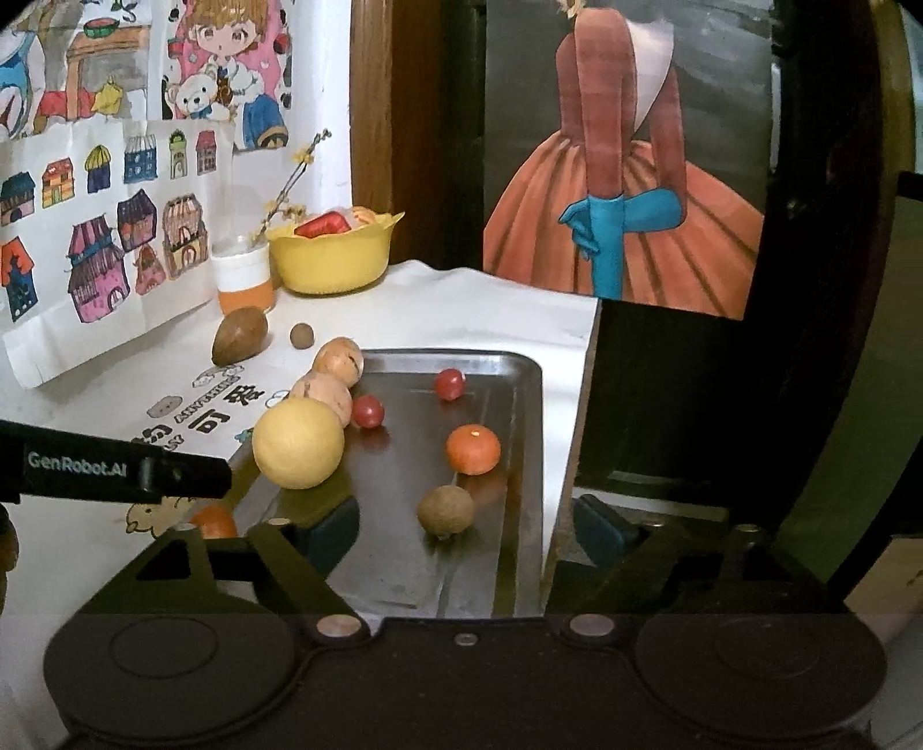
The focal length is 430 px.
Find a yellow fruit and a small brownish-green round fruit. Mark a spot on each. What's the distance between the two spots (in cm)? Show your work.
Yellow fruit: pixel (299, 441), depth ≈ 23.4 cm
Small brownish-green round fruit: pixel (447, 509), depth ≈ 21.7 cm
Gap across the image ≈ 9.2 cm
Depth gap = 23.4 − 21.7 = 1.7 cm
Distance = √(gap across the image² + depth gap²) = √(9.2² + 1.7²) = 9.4 cm
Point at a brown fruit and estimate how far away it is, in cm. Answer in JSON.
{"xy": [241, 332], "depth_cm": 40.5}
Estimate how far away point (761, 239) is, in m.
0.711
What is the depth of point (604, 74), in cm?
63.8
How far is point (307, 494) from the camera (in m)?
0.257
